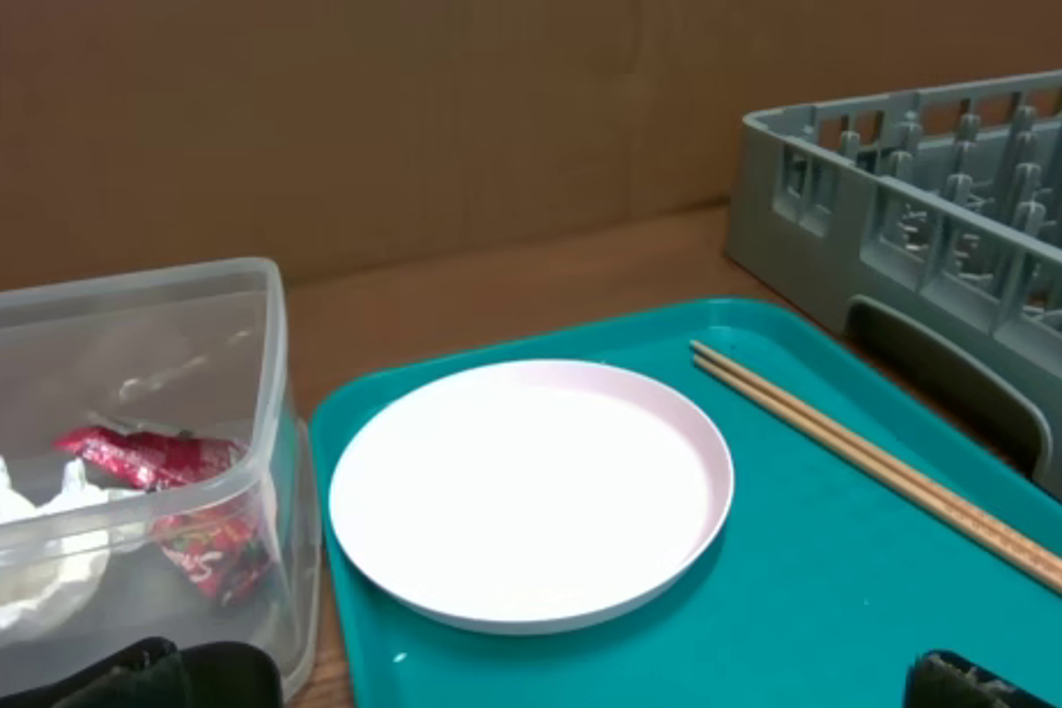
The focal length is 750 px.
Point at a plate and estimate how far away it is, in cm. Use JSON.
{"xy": [529, 497], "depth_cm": 36.0}
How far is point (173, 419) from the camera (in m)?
0.39
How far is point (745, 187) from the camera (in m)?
0.55
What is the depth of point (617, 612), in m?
0.29
